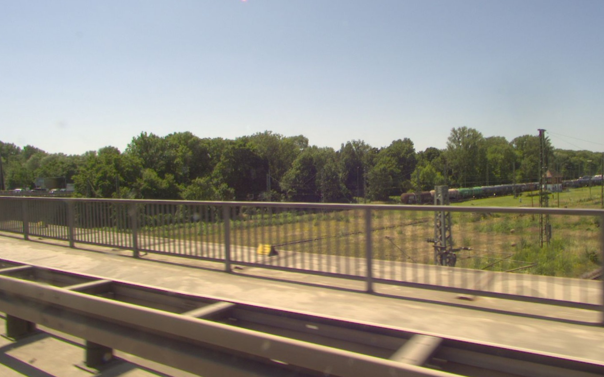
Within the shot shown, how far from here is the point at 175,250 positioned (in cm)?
846

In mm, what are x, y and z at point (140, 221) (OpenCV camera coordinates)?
(-2820, 552, 7854)

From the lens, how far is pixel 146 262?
24.3 ft

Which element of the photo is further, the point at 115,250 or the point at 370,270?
the point at 370,270

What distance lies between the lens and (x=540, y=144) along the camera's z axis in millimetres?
50145

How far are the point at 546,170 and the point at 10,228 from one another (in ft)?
174

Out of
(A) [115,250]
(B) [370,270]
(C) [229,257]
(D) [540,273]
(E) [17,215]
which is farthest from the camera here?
(B) [370,270]

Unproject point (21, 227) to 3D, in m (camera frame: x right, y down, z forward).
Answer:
(-6.80, 0.91, 11.11)

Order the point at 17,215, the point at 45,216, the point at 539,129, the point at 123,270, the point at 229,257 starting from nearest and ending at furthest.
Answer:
the point at 229,257 < the point at 123,270 < the point at 45,216 < the point at 17,215 < the point at 539,129

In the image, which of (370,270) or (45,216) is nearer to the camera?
(45,216)

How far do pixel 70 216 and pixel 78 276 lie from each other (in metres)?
3.24

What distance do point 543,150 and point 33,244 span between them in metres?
53.1

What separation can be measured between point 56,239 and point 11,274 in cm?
697

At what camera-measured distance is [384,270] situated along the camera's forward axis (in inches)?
1701

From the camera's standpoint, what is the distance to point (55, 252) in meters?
8.65

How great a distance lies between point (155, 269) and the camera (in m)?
6.82

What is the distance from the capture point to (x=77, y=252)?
8581mm

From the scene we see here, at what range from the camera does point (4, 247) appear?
9.56m

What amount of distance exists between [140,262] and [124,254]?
0.98 metres

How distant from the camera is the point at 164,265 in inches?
280

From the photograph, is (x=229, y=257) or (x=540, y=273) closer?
(x=229, y=257)

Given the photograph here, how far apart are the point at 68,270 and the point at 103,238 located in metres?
3.58

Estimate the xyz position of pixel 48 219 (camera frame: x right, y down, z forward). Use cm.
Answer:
(-562, 67, 1010)
